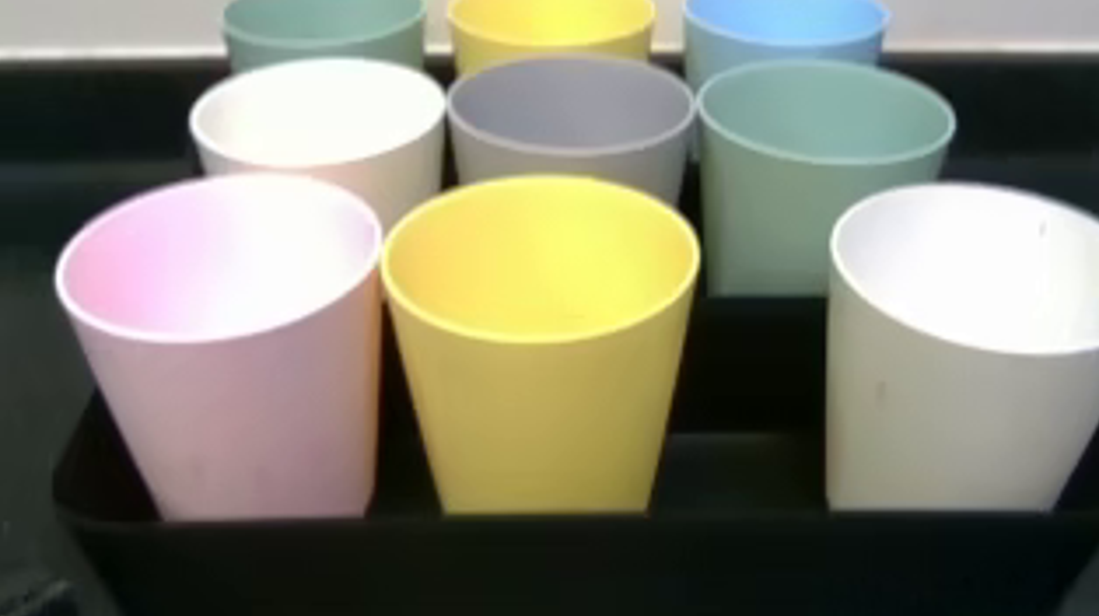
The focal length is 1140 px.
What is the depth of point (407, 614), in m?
0.279
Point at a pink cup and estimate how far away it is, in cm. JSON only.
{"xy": [222, 341], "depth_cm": 23.5}
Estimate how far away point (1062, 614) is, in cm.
29.1
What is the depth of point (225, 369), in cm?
24.0
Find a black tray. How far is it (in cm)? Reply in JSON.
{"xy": [589, 568], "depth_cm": 27.1}
